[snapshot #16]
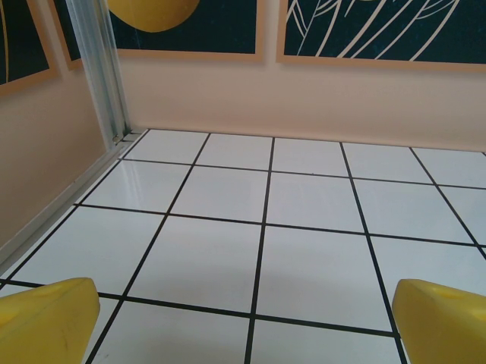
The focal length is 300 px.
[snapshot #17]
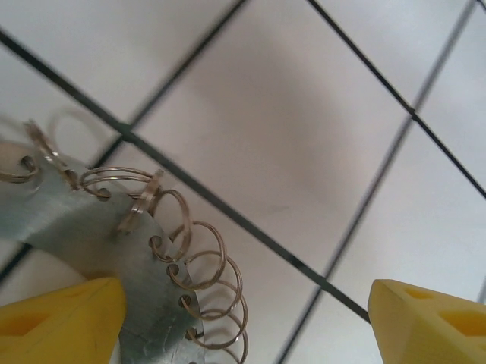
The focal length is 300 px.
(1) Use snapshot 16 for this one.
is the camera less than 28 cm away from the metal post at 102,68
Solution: no
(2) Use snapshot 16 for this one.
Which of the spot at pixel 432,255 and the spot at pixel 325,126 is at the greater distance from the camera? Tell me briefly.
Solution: Probably the spot at pixel 325,126.
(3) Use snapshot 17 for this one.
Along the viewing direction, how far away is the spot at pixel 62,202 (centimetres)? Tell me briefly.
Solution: Maybe 9.4 cm.
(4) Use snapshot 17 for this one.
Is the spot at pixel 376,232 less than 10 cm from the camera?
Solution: no
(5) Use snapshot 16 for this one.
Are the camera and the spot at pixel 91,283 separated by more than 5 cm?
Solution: yes
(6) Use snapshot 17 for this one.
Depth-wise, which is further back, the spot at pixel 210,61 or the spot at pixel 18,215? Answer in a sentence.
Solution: The more distant is the spot at pixel 210,61.
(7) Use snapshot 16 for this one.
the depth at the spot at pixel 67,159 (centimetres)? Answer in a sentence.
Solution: It's roughly 40.2 cm from the lens.
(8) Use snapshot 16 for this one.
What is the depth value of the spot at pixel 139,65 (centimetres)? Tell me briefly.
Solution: Approximately 47.0 cm.
